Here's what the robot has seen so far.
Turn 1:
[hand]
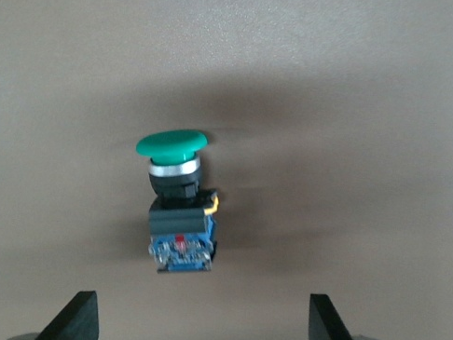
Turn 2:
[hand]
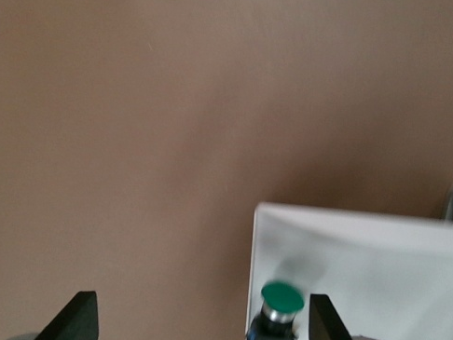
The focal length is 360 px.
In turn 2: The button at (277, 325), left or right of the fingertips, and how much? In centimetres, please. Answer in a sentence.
Compared with the fingertips, the button at (277, 325) sits off to the side by 5 centimetres right.
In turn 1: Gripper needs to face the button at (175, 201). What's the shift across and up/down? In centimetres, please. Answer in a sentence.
Aligning the claw with the button at (175, 201) in the tool frame takes 2 centimetres left and 4 centimetres up.
